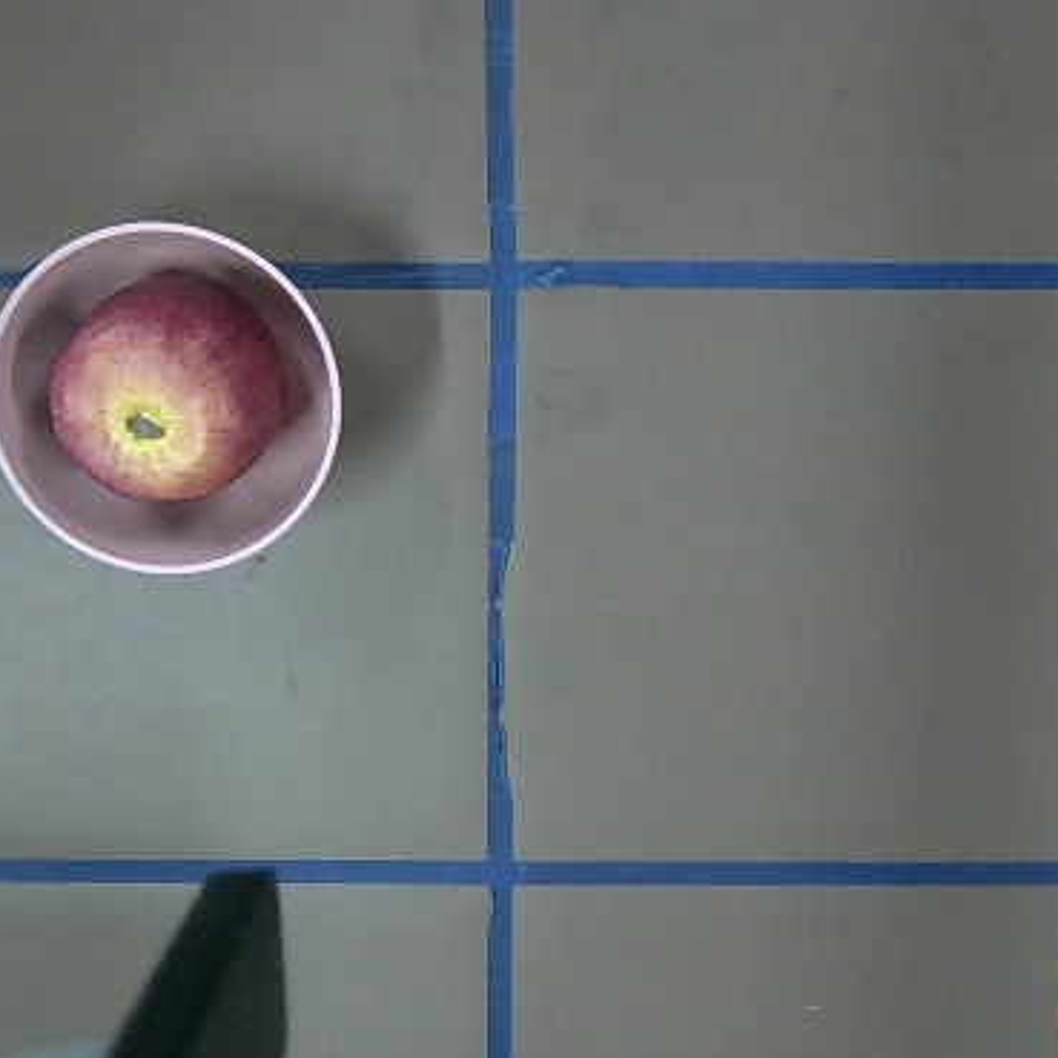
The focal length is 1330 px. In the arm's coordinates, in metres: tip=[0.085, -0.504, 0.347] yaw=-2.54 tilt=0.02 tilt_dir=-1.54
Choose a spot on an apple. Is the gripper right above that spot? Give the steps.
Apple: pixel (167, 374)
Spot straight below the gripper: (610, 482)
Error right in the image ≈ -0.148 m
Error up in the image ≈ 0.049 m
Image right, in the arm's axes = (cos(yaw), sin(yaw)) = (cos(-2.54), sin(-2.54)) = (-0.824, -0.566)
Image up, in the arm's axes = (-sin(yaw), cos(yaw)) = (0.566, -0.824)
Move = error right × image right + error up × image up = -0.148 × (-0.824, -0.566) + 0.049 × (0.566, -0.824) = (0.150, 0.043) m
Goal = tip + move = (0.085, -0.504) + (0.150, 0.043) = (0.235, -0.461) m
Length of the move = √(0.150² + 0.043²) = 0.156 m
Lined up (within 0.02 m)? 0.156 ≥ 0.02, so no
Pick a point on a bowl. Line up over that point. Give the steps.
Bowl: pixel (144, 537)
Spot straight below the gripper: (610, 482)
Error right in the image ≈ -0.168 m
Error up in the image ≈ -0.011 m
Image right, in the arm's axes = (cos(yaw), sin(yaw)) = (cos(-2.54), sin(-2.54)) = (-0.824, -0.566)
Image up, in the arm's axes = (-sin(yaw), cos(yaw)) = (0.566, -0.824)
Move = error right × image right + error up × image up = -0.168 × (-0.824, -0.566) + (-0.011) × (0.566, -0.824) = (0.132, 0.104) m
Goal = tip + move = (0.085, -0.504) + (0.132, 0.104) = (0.217, -0.400) m
Length of the move = √(0.132² + 0.104²) = 0.168 m
Lined up before the move (within 0.02 m)? 0.168 ≥ 0.02, so no
